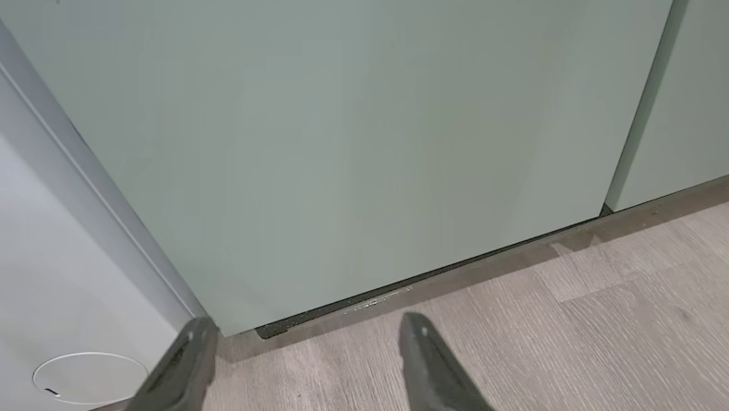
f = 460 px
> Between point column 368, row 77 and point column 281, row 408, what's closest to the camera?
point column 368, row 77
> Find the distance between point column 231, row 72 and the camera. (in centimeters) Leave out the unit.
26.9
> Compare the depth of point column 671, row 266 and point column 151, row 30; which is closer to the camera?
point column 151, row 30
> Which one is closer to the lens, point column 111, row 365 or point column 29, row 244, in this image?
point column 29, row 244
